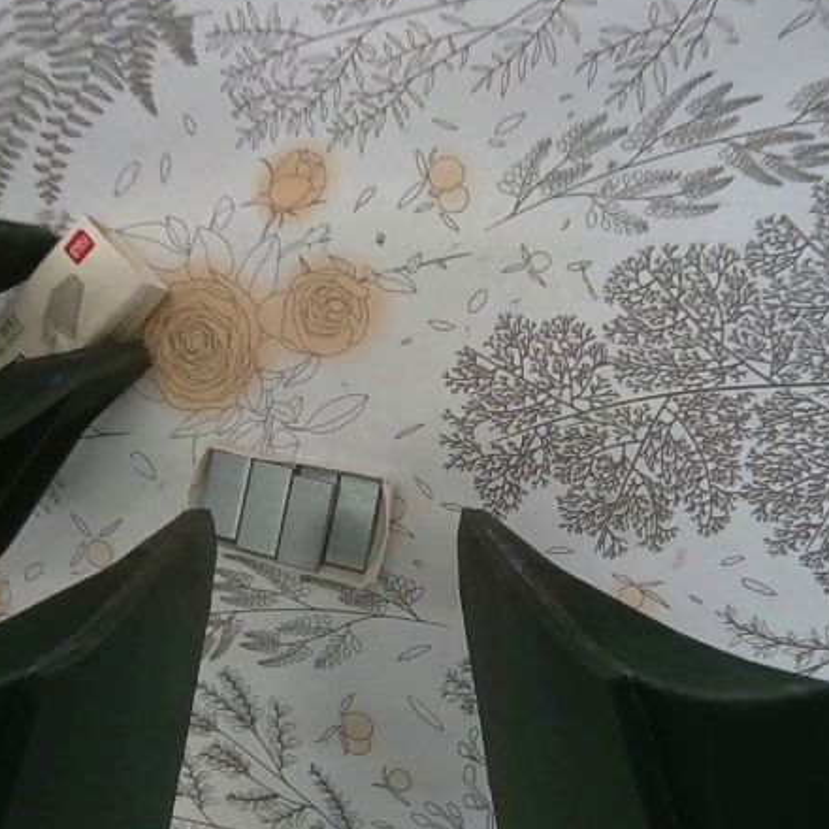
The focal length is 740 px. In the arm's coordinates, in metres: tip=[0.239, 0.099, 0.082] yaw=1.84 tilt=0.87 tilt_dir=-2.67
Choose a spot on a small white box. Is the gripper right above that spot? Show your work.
Small white box: at (91, 292)
Where the gripper would land: (390, 492)
Error right in the image ≈ -0.088 m
Error up in the image ≈ 0.058 m
Image right, in the arm's axes = (cos(yaw), sin(yaw)) = (cos(1.84), sin(1.84)) = (-0.266, 0.964)
Image up, in the arm's axes = (-sin(yaw), cos(yaw)) = (-0.964, -0.266)
Move = error right * image right + error up * image up = -0.088 * (-0.266, 0.964) + 0.058 * (-0.964, -0.266) = (-0.033, -0.100) m
New position = tip + move = (0.239, 0.099) + (-0.033, -0.100) = (0.206, -0.001) m
Length of the move = sqrt((-0.033)^2 + (-0.100)^2) = 0.105 m
Lined up (within 0.02 m)? 0.105 >= 0.02, so no
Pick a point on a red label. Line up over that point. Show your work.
Red label: at (80, 245)
Where the gripper would land: (390, 492)
Error right in the image ≈ -0.091 m
Error up in the image ≈ 0.073 m
Image right, in the arm's axes = (cos(yaw), sin(yaw)) = (cos(1.84), sin(1.84)) = (-0.266, 0.964)
Image up, in the arm's axes = (-sin(yaw), cos(yaw)) = (-0.964, -0.266)
Move = error right * image right + error up * image up = -0.091 * (-0.266, 0.964) + 0.073 * (-0.964, -0.266) = (-0.046, -0.107) m
New position = tip + move = (0.239, 0.099) + (-0.046, -0.107) = (0.193, -0.008) m
Length of the move = sqrt((-0.046)^2 + (-0.107)^2) = 0.116 m
Lined up before moving (within 0.02 m)? 0.116 >= 0.02, so no
